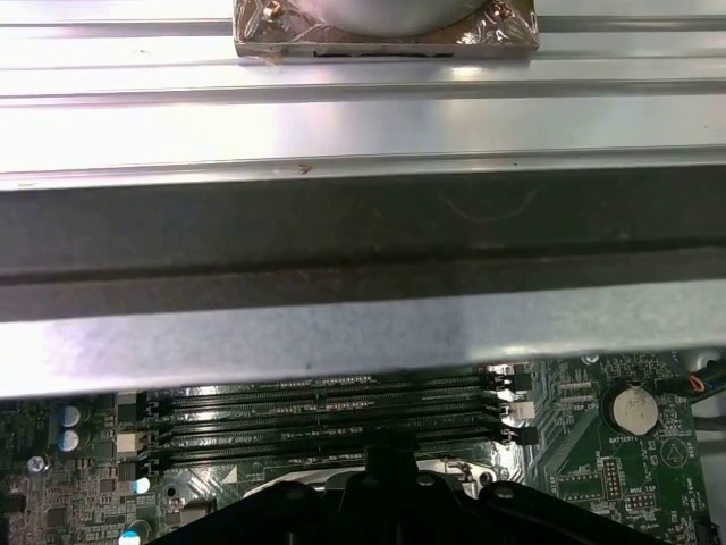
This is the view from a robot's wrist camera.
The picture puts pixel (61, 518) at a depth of 17.3cm.
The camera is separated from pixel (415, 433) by 18.6cm.
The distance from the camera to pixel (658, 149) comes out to 23.9cm.
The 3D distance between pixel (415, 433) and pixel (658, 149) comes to 19.9cm.
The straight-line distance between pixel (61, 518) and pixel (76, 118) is 18.0cm.
